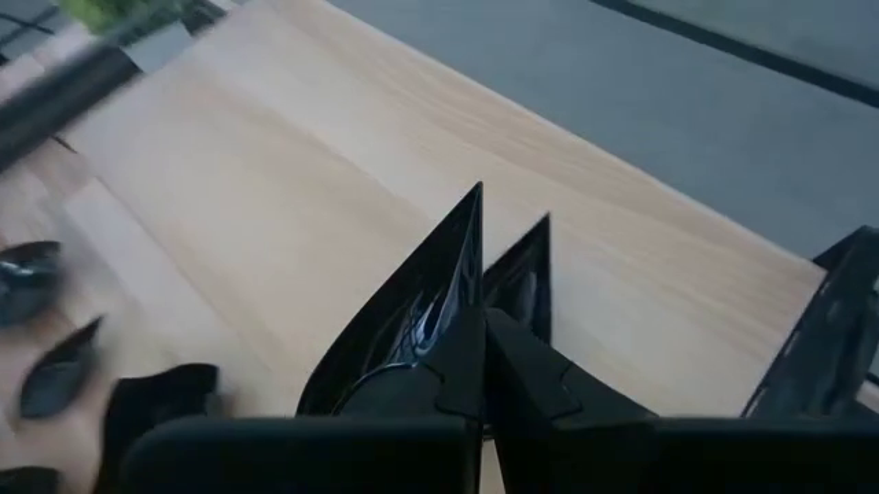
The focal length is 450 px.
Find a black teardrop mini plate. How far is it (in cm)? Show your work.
Location: (59, 375)
Opposite edges: (47, 353), (82, 388)
Span in the image = √((82 − 47)² + (388 − 353)²) = 49 px
Real span ≈ 4.3 cm
Distance = focal length × real span ÷ span in the image = 450 × 4.3 ÷ 49 = 39.5 cm
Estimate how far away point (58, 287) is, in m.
0.42
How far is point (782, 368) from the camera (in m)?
0.18
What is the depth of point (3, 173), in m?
0.50
